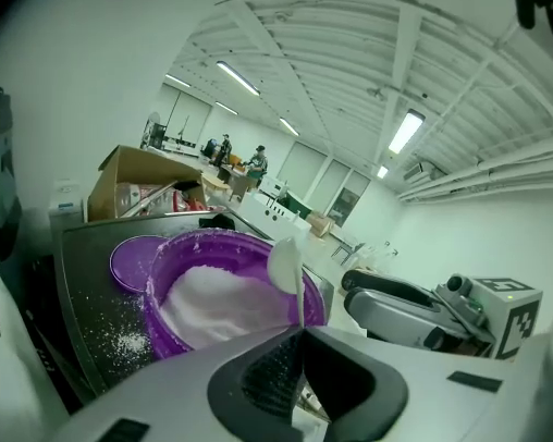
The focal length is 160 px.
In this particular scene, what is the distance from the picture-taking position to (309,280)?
188 millimetres

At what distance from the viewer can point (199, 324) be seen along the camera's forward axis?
14.4 cm

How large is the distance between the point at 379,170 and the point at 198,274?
472.5 cm

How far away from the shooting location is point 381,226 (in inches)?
174.63

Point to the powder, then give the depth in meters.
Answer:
(214, 301), 0.181 meters

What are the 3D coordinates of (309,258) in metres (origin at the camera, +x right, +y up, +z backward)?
(0.714, -0.812, -3.440)

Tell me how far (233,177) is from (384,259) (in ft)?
13.888

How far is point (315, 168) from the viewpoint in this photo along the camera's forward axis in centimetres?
515.7

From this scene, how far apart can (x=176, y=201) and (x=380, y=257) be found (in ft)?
13.512

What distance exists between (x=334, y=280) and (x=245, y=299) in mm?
3209

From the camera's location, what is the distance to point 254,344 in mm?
72

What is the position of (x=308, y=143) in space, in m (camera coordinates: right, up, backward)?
(0.995, 2.576, -5.166)

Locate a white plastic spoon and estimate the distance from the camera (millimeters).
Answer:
(285, 266), 122 millimeters

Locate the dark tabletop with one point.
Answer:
[85, 279]

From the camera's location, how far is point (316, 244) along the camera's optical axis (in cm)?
441.1

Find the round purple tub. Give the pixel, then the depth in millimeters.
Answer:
(167, 338), 81 millimeters

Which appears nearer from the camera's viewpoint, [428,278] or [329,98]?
[428,278]

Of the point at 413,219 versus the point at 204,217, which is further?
the point at 413,219

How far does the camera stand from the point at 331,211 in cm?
505.4

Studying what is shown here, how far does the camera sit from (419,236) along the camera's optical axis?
250.6 cm

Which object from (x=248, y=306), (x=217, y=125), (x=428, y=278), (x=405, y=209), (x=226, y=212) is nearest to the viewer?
(x=248, y=306)
